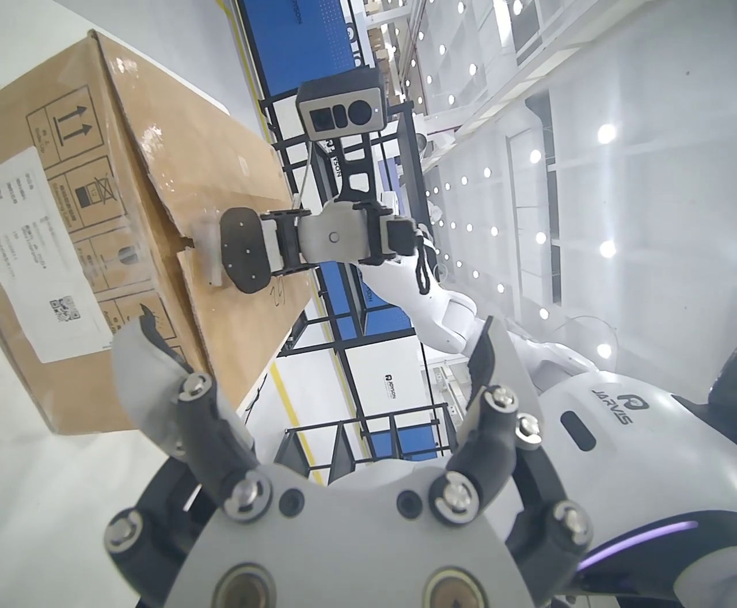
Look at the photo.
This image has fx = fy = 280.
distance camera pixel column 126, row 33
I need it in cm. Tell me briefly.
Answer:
107.5 cm.
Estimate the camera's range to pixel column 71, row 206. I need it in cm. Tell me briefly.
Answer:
About 14.9 cm.
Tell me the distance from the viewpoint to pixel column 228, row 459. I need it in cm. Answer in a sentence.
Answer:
I'd say 6.3 cm.
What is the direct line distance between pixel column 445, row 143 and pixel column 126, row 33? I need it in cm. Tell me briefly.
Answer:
Looks like 535.6 cm.
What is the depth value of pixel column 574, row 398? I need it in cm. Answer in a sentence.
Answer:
The camera is 39.5 cm from pixel column 574, row 398.
